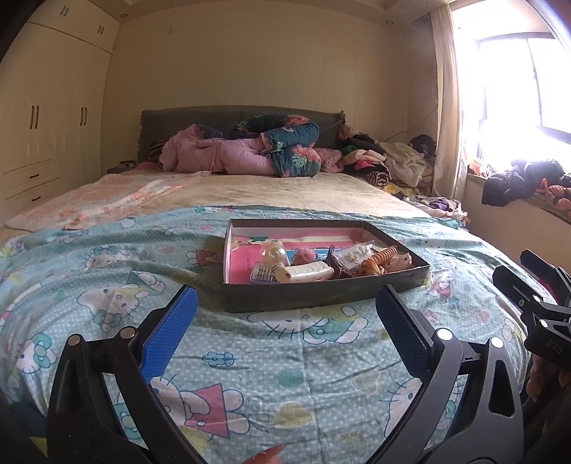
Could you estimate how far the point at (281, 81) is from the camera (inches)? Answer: Looks like 79.9in.
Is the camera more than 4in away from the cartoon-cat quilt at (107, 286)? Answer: Yes
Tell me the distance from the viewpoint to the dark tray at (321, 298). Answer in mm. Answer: I'd say 250mm.
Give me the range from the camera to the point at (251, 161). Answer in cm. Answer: 129.7cm.
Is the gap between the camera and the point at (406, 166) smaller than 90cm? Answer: No
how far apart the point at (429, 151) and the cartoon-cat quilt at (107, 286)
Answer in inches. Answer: About 98.9in, straight-line.
